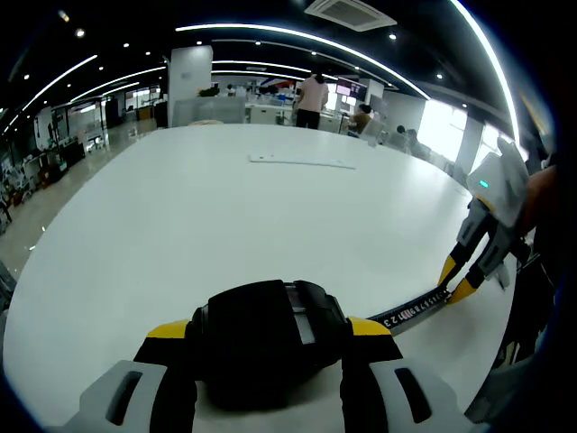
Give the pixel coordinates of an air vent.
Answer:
[352,13]

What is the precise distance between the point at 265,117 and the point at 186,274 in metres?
3.056

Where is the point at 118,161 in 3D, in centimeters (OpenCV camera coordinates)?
(-46.8, -19.9, 39.8)

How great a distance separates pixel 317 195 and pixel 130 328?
1.079 feet

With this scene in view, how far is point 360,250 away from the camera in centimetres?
23.1

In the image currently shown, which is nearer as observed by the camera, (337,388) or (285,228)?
(337,388)

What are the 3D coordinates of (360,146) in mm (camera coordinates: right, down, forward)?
(409, -408, 823)

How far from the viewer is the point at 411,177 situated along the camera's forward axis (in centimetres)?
59.6

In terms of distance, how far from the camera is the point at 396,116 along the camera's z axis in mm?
4718

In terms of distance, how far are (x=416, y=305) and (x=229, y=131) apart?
810mm

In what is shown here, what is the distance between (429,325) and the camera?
14.5 cm

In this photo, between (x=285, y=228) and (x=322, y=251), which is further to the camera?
(x=285, y=228)

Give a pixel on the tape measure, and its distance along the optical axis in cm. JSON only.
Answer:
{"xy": [271, 311], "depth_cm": 6.8}

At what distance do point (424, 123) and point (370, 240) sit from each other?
6.337m

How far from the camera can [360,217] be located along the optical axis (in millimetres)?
293

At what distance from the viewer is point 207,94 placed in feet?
8.777

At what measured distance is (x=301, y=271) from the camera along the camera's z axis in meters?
0.194

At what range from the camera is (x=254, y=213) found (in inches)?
10.41

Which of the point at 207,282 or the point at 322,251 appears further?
the point at 322,251
